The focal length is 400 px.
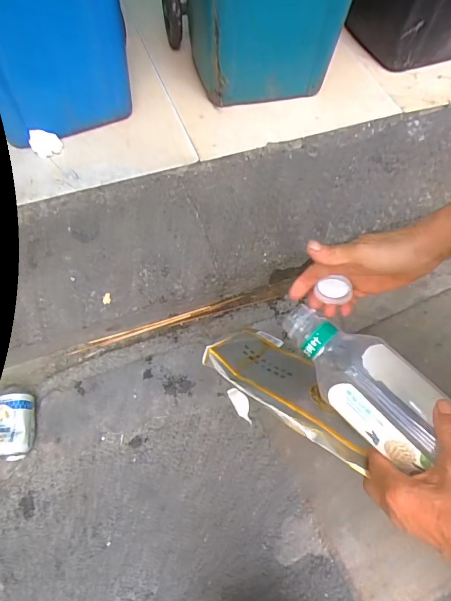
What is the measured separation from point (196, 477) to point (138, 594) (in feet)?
0.65

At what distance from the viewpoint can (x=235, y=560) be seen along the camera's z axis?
2.222ft

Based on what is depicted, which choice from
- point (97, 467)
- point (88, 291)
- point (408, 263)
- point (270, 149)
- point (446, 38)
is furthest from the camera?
point (446, 38)

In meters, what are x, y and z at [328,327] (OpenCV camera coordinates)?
(0.109, 0.029, 0.419)

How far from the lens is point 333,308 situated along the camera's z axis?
18.38 inches

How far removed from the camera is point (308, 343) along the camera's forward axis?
419 mm

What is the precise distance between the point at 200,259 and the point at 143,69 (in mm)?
641

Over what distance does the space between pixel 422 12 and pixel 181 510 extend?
1339mm

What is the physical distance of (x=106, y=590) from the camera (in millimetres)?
656

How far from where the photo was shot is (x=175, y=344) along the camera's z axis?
882 mm

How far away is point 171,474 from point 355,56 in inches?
51.25

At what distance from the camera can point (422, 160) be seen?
1043 millimetres

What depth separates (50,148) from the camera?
100.8cm

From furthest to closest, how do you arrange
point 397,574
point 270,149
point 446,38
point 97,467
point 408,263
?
point 446,38, point 270,149, point 97,467, point 397,574, point 408,263

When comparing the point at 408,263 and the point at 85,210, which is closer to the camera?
the point at 408,263

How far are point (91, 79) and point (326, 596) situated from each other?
116.2 cm

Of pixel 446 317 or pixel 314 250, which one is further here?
pixel 446 317

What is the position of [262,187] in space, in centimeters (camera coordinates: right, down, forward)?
(9.3, -28.3, 98.8)

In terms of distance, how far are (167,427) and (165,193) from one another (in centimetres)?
54.8

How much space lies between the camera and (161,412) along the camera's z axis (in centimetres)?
80.4

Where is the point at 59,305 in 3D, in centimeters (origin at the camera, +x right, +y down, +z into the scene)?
(-36.0, 1.1, 86.0)

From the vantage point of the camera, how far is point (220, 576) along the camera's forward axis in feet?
2.19

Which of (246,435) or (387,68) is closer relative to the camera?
(246,435)
